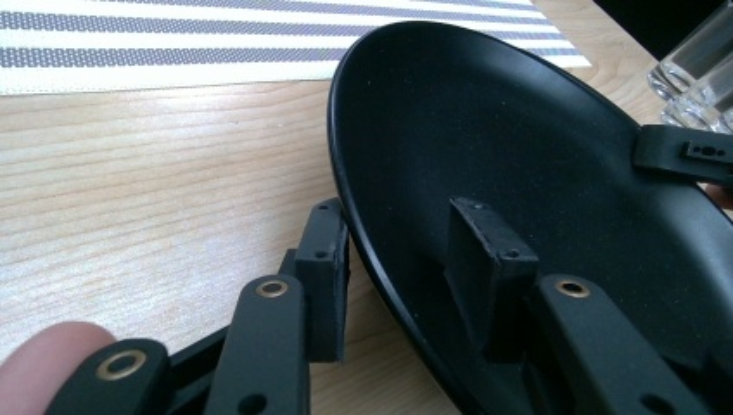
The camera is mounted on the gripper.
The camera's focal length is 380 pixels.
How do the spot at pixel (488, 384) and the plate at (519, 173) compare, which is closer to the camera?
The spot at pixel (488, 384)

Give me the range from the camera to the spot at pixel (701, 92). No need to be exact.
337 mm

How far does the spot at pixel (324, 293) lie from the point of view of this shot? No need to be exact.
75 mm

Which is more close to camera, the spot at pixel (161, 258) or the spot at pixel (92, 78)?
The spot at pixel (161, 258)

